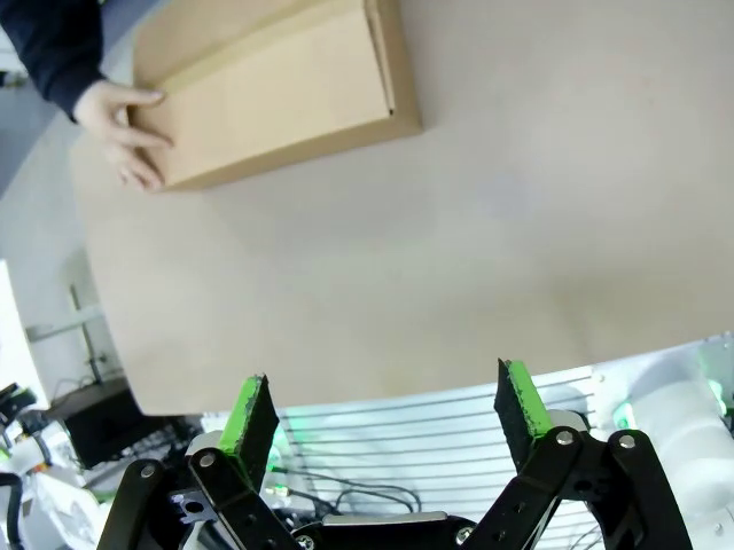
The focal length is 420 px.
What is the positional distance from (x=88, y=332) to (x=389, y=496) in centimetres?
238.8

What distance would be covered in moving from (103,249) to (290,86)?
1.891 ft

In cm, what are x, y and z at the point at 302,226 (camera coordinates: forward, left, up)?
(52.7, 8.4, 7.5)

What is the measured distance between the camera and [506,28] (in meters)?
0.378

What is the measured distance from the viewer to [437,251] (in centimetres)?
46.6

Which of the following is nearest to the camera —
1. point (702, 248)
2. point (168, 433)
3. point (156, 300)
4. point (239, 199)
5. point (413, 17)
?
point (702, 248)

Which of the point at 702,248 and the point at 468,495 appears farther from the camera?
the point at 468,495

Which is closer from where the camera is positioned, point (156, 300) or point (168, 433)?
point (156, 300)

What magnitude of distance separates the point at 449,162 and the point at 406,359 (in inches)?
9.48

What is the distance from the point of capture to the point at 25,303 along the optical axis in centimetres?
260.6

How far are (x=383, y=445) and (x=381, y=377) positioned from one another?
10.20 inches

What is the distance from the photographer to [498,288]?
0.447m

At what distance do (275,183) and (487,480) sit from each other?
1.961 feet

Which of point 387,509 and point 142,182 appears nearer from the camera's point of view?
point 142,182

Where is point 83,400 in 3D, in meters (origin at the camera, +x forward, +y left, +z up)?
(1.511, 1.265, -0.514)

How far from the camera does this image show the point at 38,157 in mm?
2177

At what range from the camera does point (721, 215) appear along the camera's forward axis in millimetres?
328

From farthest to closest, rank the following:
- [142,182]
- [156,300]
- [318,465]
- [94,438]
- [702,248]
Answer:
1. [94,438]
2. [318,465]
3. [156,300]
4. [142,182]
5. [702,248]

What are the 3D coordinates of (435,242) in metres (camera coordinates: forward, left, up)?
(0.464, -0.076, 0.048)

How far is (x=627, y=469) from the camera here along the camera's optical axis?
79mm

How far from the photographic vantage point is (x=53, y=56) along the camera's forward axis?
0.375 meters

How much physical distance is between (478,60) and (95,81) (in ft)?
1.504

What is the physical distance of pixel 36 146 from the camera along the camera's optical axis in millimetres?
2179
